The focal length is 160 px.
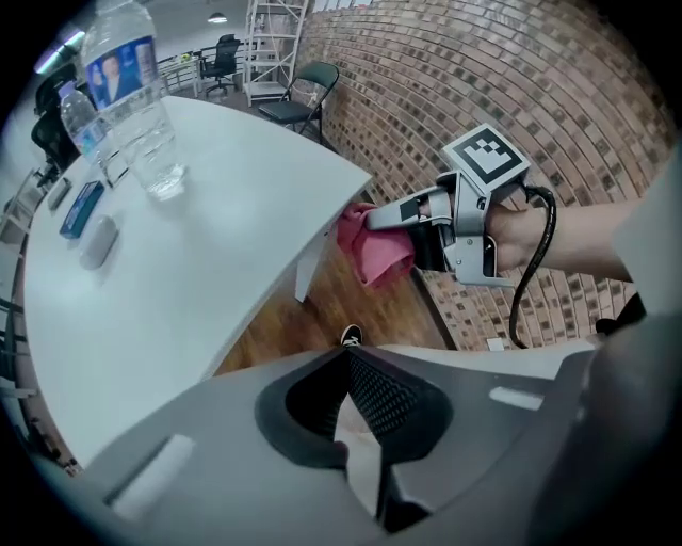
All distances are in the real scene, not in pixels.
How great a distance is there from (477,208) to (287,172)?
8.26 inches

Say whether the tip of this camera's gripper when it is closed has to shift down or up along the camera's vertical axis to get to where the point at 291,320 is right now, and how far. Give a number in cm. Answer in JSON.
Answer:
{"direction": "down", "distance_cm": 21.1}

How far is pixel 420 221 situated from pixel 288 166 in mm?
174

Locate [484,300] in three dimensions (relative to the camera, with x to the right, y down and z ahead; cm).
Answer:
(73.4, 16.0, 68.1)

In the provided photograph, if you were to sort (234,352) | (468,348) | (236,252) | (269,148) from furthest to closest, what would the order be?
(468,348) → (234,352) → (269,148) → (236,252)

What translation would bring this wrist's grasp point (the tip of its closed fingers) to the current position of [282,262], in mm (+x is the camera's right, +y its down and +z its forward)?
(-63, -60, 30)

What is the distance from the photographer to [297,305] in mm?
832

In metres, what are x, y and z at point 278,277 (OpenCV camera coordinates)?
(-0.058, 0.007, 0.136)

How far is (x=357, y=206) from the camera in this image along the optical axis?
0.678 feet

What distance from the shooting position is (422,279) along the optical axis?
3.371 feet

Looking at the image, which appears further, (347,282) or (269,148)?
(347,282)

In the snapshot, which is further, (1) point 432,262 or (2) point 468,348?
(2) point 468,348

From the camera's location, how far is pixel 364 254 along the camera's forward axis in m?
0.211

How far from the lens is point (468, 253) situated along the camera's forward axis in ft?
0.438

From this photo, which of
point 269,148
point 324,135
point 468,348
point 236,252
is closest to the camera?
point 236,252

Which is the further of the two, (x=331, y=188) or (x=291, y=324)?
(x=291, y=324)

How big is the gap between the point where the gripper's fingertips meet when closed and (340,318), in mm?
795

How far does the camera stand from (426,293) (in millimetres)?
1024

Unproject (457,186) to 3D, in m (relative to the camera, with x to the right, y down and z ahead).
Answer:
(0.103, -0.077, 0.119)

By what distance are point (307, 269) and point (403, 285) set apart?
0.825 meters

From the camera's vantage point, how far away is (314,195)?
0.574 ft

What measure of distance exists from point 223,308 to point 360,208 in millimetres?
191

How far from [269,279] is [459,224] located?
17.7 cm

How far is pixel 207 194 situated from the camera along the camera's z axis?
13.8cm

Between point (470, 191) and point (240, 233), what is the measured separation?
215 mm

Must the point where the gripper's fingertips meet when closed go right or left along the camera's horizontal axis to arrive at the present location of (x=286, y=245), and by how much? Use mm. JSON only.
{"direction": "left", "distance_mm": 63}

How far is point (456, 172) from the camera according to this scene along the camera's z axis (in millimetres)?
117
